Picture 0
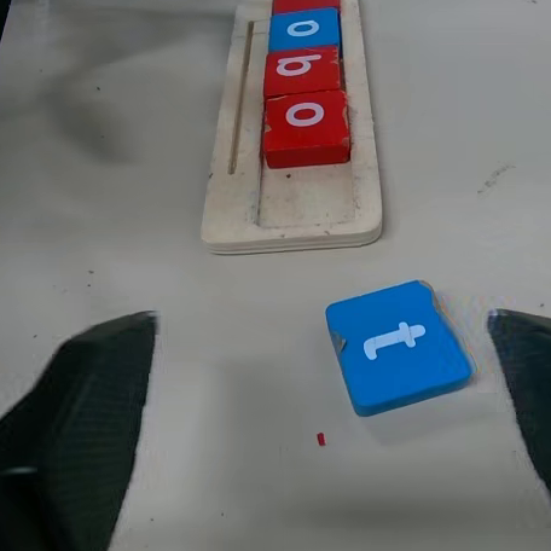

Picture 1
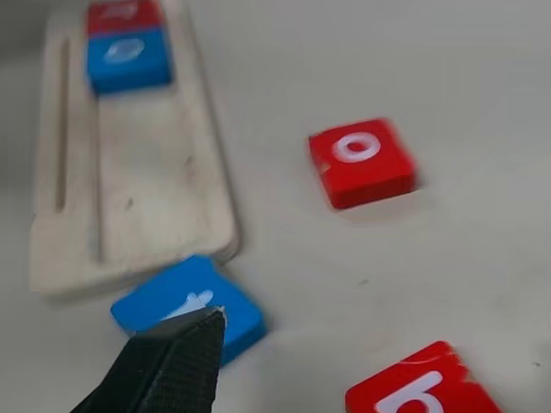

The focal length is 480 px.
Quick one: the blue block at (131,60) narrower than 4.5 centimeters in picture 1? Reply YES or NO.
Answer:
YES.
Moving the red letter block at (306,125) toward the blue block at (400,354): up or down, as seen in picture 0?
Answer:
Down.
